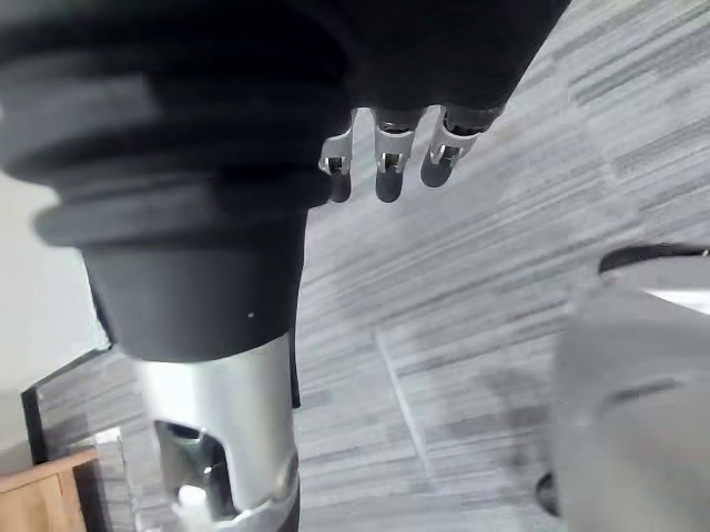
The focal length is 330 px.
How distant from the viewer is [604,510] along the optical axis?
163 mm

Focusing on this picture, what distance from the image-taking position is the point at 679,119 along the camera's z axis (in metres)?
0.463

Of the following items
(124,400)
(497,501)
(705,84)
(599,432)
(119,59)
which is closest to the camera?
(119,59)

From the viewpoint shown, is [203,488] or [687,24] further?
[687,24]

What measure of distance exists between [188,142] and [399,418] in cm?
67.2

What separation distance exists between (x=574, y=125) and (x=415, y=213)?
273 mm

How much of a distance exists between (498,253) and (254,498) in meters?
0.574

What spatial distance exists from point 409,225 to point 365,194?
115 millimetres

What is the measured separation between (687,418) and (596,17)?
626mm

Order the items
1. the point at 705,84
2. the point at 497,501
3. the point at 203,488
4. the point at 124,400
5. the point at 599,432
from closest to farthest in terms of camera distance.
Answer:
the point at 203,488, the point at 599,432, the point at 705,84, the point at 497,501, the point at 124,400

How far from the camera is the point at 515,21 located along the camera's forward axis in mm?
69

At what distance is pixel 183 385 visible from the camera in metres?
0.060

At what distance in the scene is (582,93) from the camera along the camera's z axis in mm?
518

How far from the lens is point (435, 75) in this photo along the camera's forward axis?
0.079 meters

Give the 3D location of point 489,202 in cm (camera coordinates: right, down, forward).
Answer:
(24.6, -12.8, 57.6)

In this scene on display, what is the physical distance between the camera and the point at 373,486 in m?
0.663

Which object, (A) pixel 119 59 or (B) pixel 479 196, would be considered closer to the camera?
(A) pixel 119 59

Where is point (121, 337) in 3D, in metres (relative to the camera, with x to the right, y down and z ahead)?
(-0.040, 0.011, 0.061)

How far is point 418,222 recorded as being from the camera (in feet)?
2.070

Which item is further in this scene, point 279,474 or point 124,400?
point 124,400

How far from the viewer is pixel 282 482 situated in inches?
3.02

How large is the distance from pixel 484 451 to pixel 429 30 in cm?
65.0

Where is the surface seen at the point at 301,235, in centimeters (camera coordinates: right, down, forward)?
(-0.9, -0.8, 6.7)
